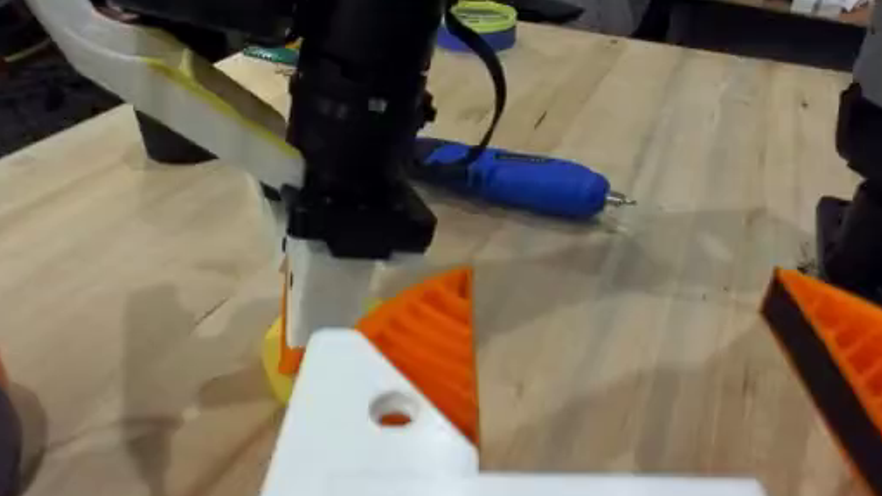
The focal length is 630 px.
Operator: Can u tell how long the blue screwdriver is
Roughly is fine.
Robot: ~195 millimeters.
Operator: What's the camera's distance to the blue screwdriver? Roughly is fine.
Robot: ~509 millimeters.
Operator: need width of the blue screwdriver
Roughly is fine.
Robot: ~43 millimeters.
